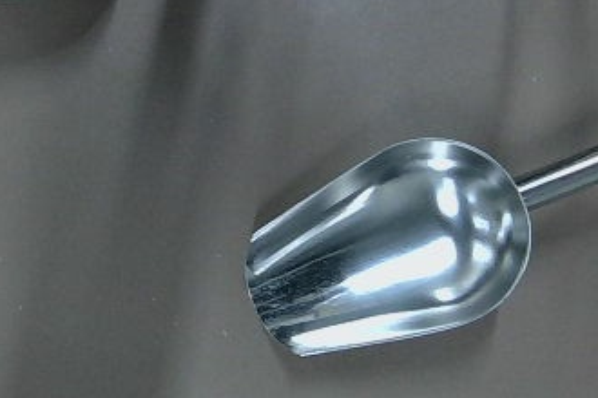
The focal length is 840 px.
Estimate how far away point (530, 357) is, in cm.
45.1
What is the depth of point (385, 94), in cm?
47.7
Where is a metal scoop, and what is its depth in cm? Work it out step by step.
Pixel: (397, 245)
Opposite edges: (461, 142), (497, 306)
Span in pixels = √((497 − 461)² + (306 − 142)²) = 168 px
Physical span ≈ 8.4 cm
Depth = focal length × physical span / span in pixels = 840 × 8.4 / 168 = 42.0 cm
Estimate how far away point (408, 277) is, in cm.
43.8
